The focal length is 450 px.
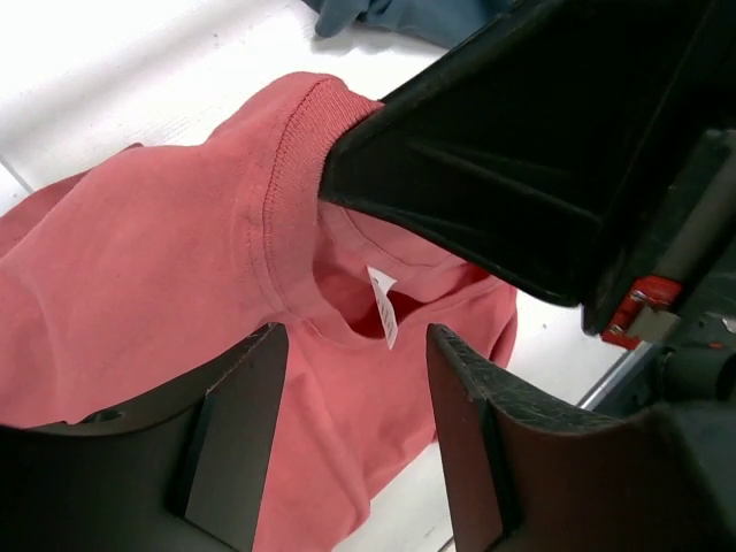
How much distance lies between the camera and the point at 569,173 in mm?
103

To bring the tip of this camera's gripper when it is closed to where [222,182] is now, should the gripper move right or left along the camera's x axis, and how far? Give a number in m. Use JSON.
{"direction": "left", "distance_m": 0.042}

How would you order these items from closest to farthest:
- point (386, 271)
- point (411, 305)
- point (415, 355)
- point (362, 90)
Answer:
point (386, 271), point (411, 305), point (415, 355), point (362, 90)

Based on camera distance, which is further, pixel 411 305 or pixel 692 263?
pixel 411 305

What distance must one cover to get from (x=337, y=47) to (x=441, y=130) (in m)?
0.278

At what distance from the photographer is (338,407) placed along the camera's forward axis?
1.011 ft

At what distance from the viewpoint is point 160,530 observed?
6.8cm

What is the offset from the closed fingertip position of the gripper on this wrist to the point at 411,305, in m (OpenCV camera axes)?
(0.031, -0.002, 0.132)

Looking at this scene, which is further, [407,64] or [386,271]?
[407,64]

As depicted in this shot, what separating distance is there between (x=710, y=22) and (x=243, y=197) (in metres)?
0.116

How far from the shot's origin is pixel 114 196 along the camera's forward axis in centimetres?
17.9

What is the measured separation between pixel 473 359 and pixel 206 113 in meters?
0.288

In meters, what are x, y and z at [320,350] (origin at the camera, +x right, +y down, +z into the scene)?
(-0.034, 0.045, 0.301)

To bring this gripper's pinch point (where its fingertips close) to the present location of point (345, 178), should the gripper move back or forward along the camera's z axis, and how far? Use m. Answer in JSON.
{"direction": "back", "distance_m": 0.023}

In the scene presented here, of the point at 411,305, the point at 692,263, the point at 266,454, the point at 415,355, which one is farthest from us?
the point at 415,355

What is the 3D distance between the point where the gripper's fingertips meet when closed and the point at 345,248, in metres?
0.034

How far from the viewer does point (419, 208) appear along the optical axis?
4.90 inches

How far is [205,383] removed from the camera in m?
0.093

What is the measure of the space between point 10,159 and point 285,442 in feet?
0.832

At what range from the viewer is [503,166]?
0.352ft

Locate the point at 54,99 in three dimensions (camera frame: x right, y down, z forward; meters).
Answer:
(-0.208, -0.120, 0.292)

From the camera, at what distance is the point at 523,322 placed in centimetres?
38.0

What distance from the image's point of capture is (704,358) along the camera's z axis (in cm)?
36.6

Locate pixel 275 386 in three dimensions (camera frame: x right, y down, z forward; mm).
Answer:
(-29, 31, 135)

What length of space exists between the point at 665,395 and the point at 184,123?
45.1 centimetres

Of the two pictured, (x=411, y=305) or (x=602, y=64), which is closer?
(x=602, y=64)

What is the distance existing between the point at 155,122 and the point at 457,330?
250 millimetres
